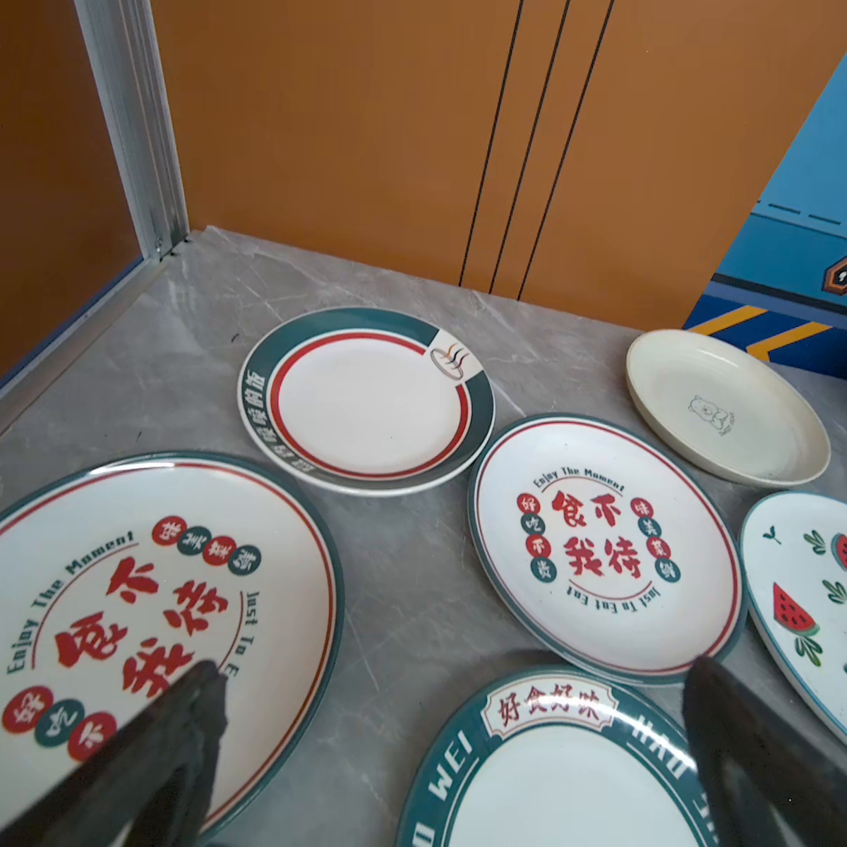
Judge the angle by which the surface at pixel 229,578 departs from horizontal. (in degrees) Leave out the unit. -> 4
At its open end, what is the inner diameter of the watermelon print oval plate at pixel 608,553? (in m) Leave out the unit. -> 0.186
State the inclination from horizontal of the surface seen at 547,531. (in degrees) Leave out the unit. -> 2
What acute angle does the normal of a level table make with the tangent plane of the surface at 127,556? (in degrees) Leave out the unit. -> 90
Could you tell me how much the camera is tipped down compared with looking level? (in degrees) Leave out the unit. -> 46
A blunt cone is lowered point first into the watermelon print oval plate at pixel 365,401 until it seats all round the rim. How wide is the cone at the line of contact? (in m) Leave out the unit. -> 0.184
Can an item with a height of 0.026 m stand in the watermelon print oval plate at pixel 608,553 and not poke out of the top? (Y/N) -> N
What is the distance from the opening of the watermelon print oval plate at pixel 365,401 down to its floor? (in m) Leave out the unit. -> 0.019
